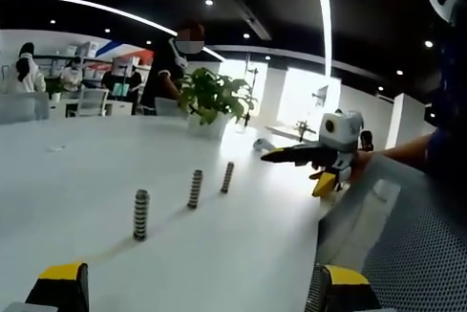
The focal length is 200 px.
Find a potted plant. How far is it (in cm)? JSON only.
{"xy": [214, 99], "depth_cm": 83.8}
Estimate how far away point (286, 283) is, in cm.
18.4
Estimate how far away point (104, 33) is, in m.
3.565
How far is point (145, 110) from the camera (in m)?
1.541
